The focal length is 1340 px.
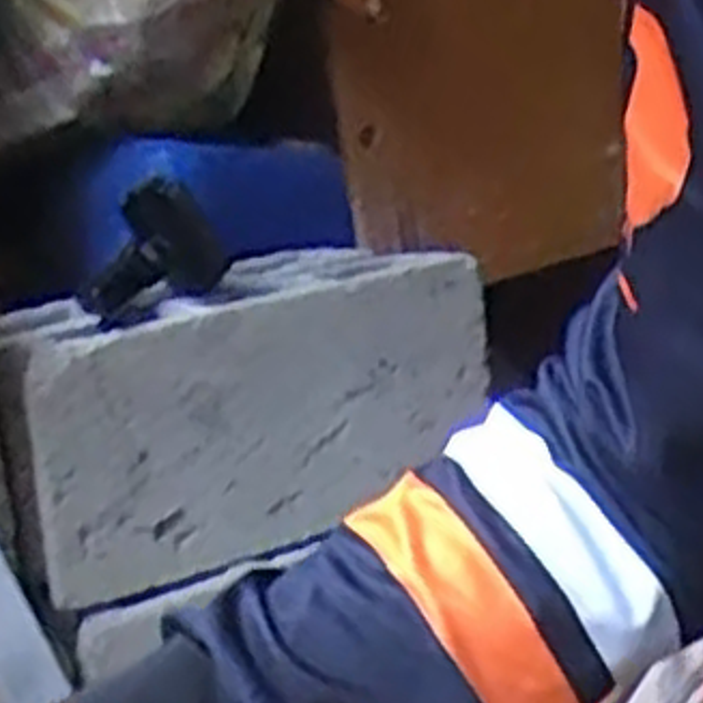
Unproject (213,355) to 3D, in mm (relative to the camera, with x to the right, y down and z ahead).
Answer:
(-105, 4, 1023)

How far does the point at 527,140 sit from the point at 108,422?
715mm

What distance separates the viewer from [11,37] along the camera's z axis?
1.20m

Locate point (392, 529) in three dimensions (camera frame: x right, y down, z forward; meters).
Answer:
(0.013, 0.058, 0.431)

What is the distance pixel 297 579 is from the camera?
42.7 centimetres

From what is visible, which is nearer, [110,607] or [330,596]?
[330,596]

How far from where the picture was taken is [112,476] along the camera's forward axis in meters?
0.98

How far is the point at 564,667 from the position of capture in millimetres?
430

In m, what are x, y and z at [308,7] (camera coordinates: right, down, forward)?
(-0.043, -0.340, 1.353)

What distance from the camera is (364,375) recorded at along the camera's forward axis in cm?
109.8

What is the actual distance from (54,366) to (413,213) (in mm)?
544

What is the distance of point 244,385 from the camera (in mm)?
1040

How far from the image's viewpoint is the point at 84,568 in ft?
3.24

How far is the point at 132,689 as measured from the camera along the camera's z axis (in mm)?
405

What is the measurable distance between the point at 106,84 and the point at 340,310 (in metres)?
0.34

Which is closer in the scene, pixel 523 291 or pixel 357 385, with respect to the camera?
pixel 357 385

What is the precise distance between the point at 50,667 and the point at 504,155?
776mm

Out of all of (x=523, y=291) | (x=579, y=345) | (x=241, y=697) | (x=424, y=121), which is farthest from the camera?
(x=523, y=291)

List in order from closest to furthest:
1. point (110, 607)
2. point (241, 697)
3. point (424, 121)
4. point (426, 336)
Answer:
point (241, 697)
point (110, 607)
point (426, 336)
point (424, 121)

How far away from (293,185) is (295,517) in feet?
1.49

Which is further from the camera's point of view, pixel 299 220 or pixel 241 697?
pixel 299 220

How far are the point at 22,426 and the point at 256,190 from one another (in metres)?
0.46

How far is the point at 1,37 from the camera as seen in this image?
1.19 m
